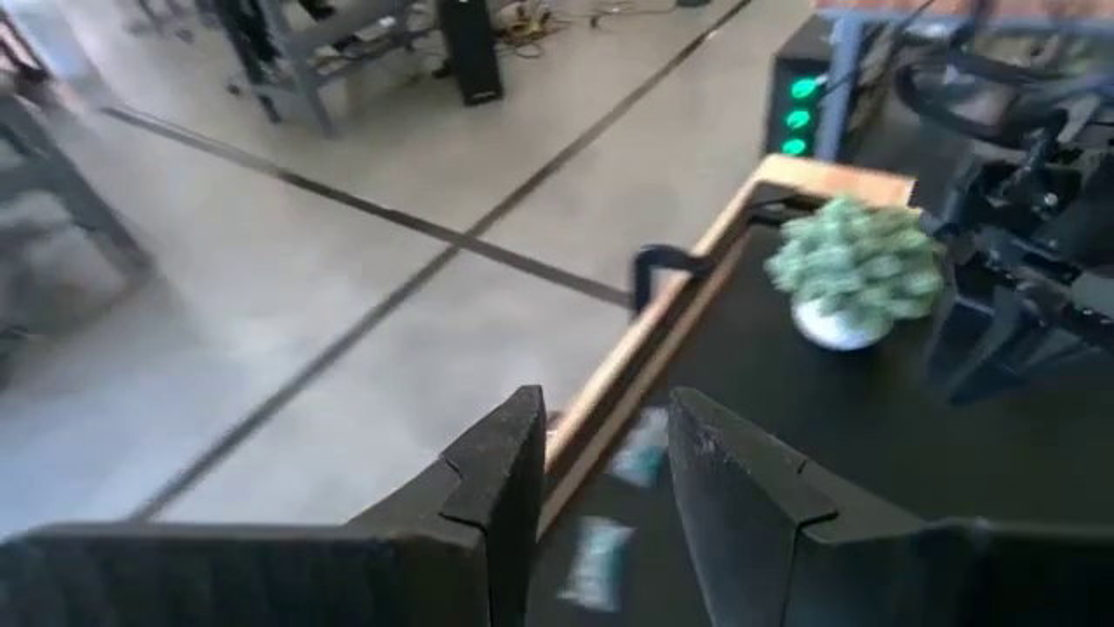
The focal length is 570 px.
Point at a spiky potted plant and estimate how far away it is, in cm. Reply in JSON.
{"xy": [853, 263], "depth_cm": 51.2}
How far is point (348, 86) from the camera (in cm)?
375.4
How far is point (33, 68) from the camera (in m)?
4.492
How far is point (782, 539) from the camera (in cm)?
6.3
